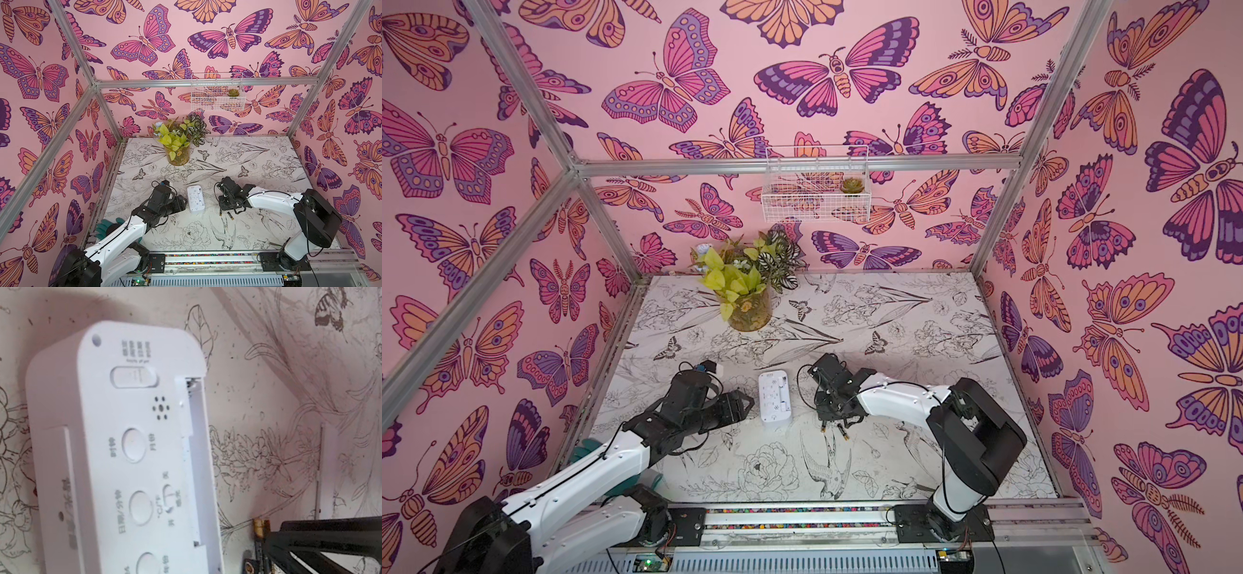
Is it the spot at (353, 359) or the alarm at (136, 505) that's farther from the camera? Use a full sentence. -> From the camera's viewpoint, the farther of the spot at (353, 359) and the alarm at (136, 505) is the spot at (353, 359).
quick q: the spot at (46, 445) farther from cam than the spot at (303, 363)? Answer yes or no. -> no
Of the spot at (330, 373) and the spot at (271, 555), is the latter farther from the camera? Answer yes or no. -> no
